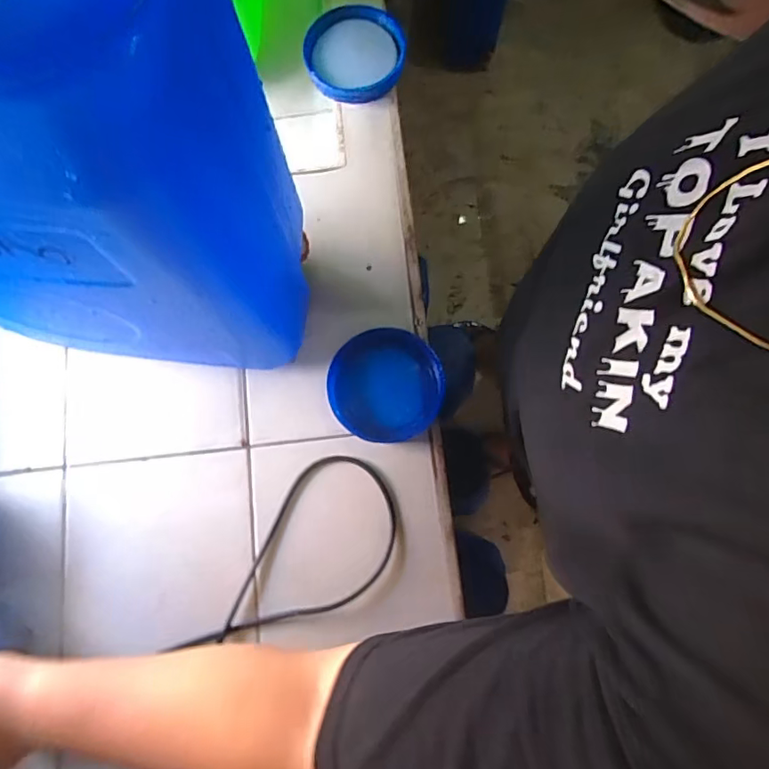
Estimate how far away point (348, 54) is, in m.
0.62
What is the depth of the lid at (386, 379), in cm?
55.8
